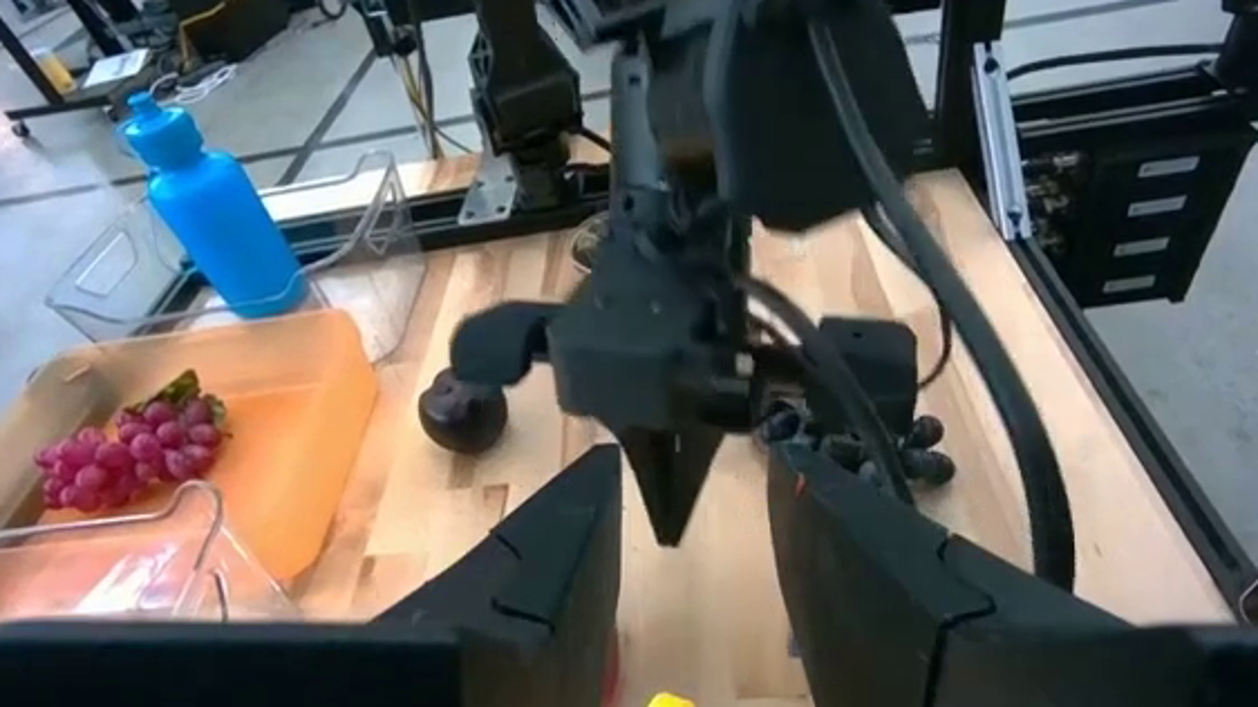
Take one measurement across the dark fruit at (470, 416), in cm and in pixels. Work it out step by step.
True span: about 5.9 cm
Edge pixels: (419, 398), (505, 430)
Apparent span = sqrt((505 - 419)^2 + (430 - 398)^2) = 92 px
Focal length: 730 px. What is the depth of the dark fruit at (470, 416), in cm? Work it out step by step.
Depth = focal length * true span / apparent span = 730 * 5.9 / 92 = 46.8 cm
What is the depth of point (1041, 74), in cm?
70.7
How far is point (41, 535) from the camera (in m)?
0.40
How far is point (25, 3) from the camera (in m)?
4.27
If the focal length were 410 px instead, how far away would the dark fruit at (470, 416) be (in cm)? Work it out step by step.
Depth = focal length * true span / apparent span = 410 * 5.9 / 92 = 26.3 cm
